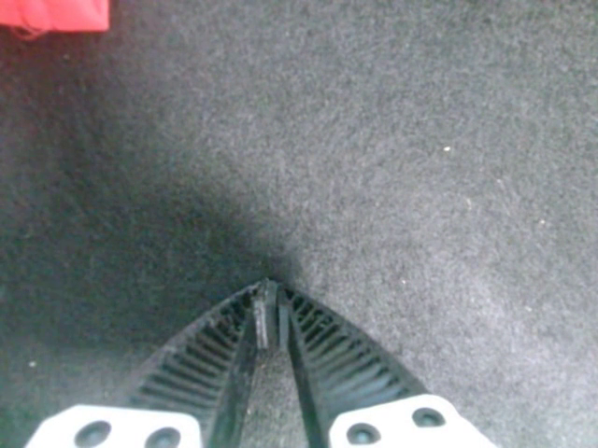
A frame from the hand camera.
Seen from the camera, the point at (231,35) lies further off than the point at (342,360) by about 3.2 cm.
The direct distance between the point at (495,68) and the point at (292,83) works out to 6.5 cm.
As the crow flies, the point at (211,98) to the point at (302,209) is 4.4 cm.
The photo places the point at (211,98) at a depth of 13.0 cm.
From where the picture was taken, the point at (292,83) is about 13.2 cm away.
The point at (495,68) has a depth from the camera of 13.7 cm.
